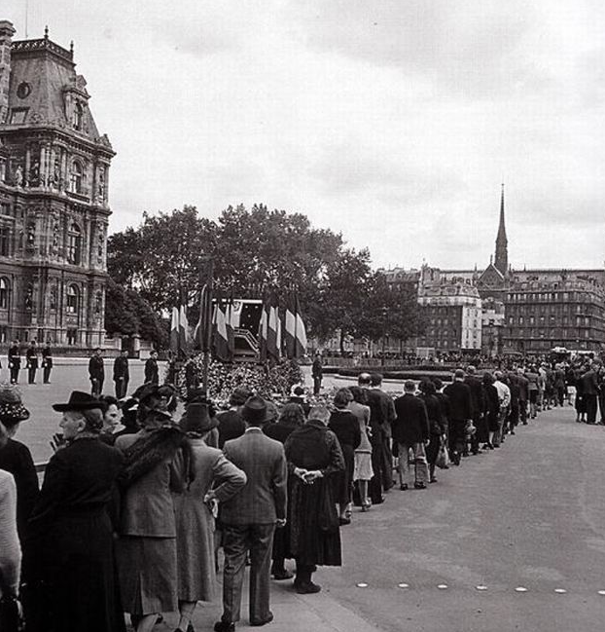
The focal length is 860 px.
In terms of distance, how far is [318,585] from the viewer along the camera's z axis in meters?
8.07

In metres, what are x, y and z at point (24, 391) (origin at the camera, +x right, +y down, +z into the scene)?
(-9.24, 2.52, 28.61)

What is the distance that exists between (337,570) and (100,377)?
18.2 m

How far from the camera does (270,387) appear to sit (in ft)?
75.4

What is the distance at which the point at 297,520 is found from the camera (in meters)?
7.95

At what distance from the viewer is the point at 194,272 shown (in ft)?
254

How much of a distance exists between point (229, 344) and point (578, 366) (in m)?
19.9

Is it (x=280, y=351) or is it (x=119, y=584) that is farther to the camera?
(x=280, y=351)

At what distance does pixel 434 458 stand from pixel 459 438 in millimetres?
1966

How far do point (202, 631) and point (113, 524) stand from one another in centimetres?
143

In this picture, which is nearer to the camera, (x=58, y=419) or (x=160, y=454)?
(x=160, y=454)

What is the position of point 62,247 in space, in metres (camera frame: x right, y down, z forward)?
(-18.76, -5.33, 67.38)

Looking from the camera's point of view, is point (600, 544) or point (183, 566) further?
point (600, 544)

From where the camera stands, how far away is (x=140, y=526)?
5.81m

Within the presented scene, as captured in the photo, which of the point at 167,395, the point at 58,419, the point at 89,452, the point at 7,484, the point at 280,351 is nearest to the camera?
the point at 7,484

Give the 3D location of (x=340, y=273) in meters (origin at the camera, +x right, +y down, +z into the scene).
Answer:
(3.31, -3.68, 73.95)

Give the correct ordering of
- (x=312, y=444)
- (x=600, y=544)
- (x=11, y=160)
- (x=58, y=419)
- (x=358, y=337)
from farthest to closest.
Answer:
(x=358, y=337) → (x=11, y=160) → (x=58, y=419) → (x=600, y=544) → (x=312, y=444)

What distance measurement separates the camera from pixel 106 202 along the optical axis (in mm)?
71770

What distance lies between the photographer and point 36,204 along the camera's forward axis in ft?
215

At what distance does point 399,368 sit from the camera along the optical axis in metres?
62.1

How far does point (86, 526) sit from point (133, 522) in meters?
0.73

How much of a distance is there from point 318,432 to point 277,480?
1153 mm

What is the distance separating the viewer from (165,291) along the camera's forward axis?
79.6 m
